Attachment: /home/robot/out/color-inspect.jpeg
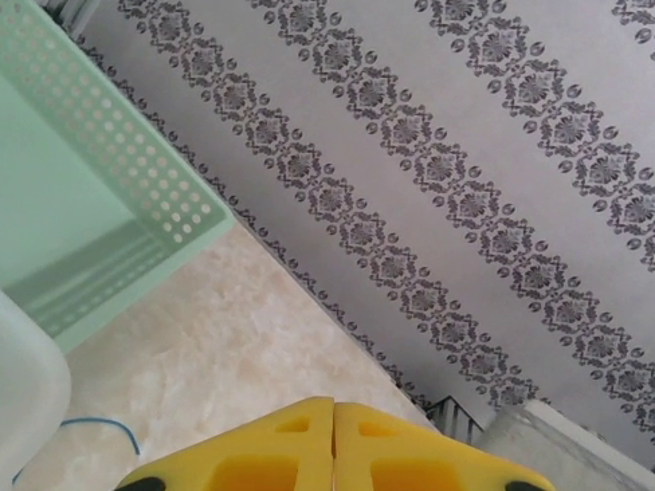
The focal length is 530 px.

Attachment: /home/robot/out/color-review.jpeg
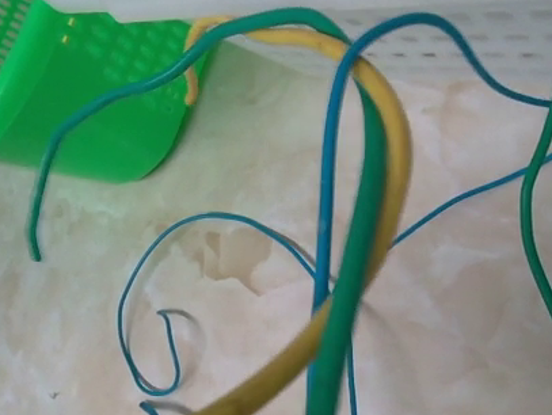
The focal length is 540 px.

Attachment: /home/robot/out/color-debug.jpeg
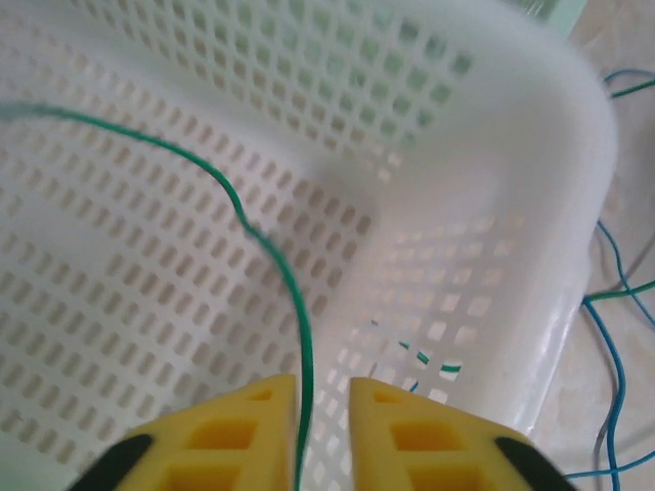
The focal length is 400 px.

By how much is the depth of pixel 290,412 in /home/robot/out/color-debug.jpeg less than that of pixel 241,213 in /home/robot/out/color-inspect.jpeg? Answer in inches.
25.6 inches

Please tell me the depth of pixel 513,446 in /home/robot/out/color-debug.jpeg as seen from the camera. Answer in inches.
2.5 inches

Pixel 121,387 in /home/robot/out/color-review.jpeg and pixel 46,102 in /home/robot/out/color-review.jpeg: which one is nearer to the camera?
Pixel 46,102 in /home/robot/out/color-review.jpeg

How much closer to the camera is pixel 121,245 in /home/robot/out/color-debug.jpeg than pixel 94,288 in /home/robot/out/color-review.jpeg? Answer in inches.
3.5 inches

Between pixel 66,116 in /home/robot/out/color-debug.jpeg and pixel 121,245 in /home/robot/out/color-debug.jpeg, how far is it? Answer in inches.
2.9 inches

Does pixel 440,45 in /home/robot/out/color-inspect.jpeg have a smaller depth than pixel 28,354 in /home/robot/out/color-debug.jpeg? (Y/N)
N

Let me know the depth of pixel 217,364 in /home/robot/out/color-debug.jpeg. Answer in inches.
7.4 inches

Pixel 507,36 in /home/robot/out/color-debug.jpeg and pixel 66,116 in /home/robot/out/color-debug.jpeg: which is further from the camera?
Pixel 66,116 in /home/robot/out/color-debug.jpeg

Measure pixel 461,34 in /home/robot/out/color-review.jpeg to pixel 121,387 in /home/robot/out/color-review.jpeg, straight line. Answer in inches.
8.0 inches

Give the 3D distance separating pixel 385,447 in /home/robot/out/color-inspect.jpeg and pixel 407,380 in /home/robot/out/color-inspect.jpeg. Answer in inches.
27.5 inches

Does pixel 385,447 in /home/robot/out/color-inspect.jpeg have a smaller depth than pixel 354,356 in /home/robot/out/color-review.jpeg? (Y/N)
Y

